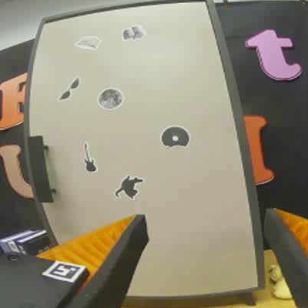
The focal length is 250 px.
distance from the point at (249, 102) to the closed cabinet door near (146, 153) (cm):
67
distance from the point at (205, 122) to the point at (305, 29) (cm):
93
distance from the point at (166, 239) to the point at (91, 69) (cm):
38
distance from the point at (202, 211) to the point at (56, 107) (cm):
35
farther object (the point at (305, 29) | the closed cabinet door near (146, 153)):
point at (305, 29)
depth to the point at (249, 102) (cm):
92
